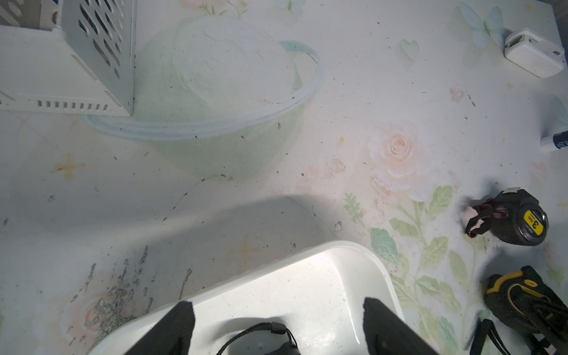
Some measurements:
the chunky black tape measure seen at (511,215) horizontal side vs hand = right
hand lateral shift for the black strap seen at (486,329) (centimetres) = 28.0 to the right
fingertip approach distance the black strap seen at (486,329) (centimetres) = 9.5
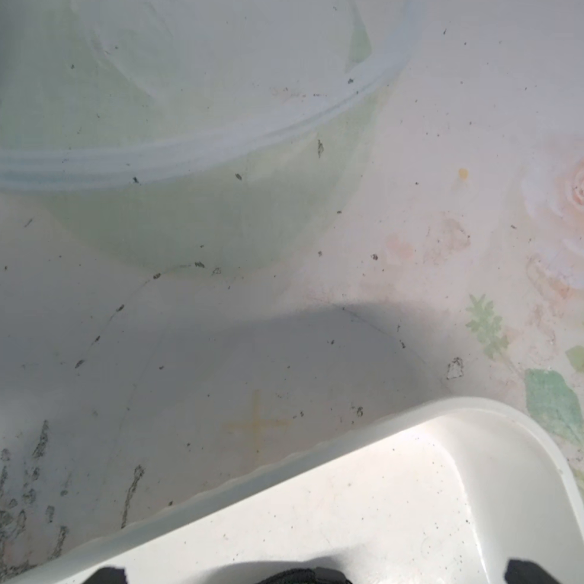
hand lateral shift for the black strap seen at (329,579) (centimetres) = 0.8 to the right
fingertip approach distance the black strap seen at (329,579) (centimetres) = 6.5
